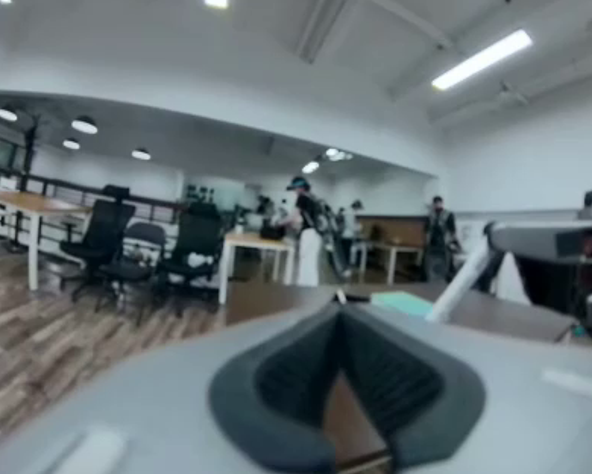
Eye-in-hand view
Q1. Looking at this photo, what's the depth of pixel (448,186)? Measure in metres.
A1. 3.377 metres

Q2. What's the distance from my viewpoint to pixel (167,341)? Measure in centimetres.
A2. 167.1 centimetres

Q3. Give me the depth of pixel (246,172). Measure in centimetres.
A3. 492.0 centimetres

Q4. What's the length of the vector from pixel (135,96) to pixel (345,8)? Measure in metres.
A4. 2.735 metres

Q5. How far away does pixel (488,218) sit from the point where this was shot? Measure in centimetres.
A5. 270.2 centimetres

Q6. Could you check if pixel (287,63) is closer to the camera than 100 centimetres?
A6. no

